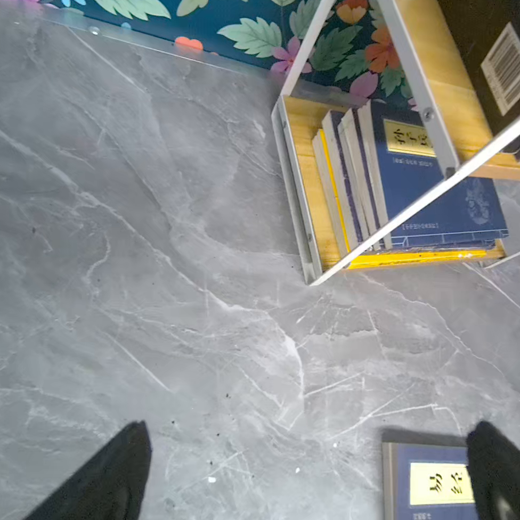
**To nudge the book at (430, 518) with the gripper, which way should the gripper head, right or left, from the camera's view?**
right

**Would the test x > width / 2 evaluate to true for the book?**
yes

